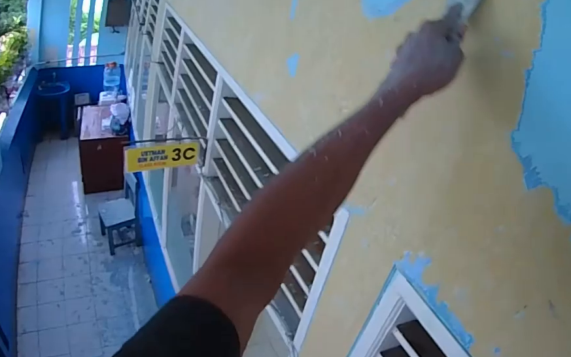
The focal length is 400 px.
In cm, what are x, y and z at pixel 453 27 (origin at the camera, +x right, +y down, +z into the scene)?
(19.7, -19.1, 43.9)

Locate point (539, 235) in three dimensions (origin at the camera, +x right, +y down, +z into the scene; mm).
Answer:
(295, 61, 398)

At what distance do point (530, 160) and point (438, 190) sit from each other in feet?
0.518

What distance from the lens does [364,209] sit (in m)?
0.710

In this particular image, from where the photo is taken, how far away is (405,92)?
384 millimetres

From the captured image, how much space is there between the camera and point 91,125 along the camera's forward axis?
5.330m

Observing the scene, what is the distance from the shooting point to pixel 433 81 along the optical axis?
1.324 feet

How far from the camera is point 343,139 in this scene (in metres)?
0.365

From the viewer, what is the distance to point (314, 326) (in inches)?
35.53

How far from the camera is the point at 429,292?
0.568 metres

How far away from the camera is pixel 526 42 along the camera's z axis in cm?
40.7

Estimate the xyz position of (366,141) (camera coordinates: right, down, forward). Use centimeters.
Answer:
(7.6, -3.6, 37.7)

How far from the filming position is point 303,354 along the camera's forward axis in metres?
0.962
